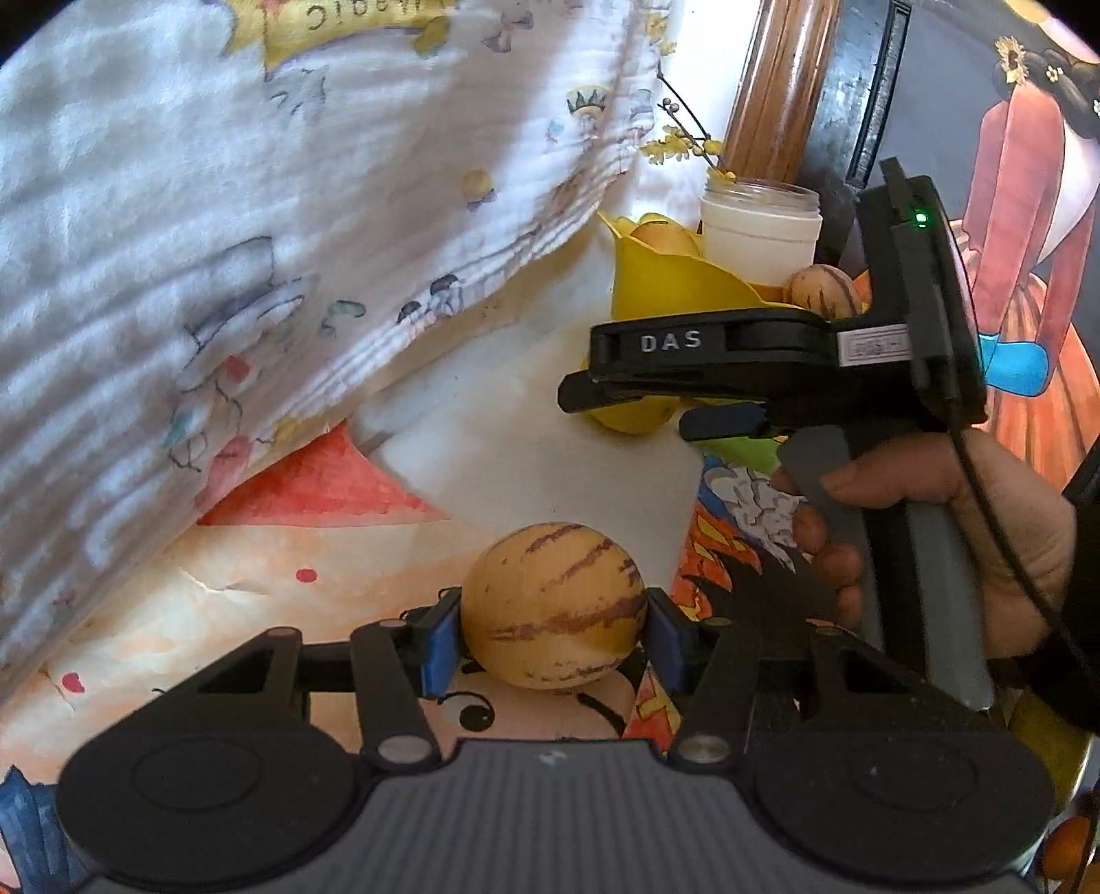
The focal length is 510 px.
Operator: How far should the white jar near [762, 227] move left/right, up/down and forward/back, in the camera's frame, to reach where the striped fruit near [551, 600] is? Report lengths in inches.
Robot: Left: 4.9 inches, down: 7.0 inches and back: 5.7 inches
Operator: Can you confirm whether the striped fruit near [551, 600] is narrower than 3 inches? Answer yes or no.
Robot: Yes
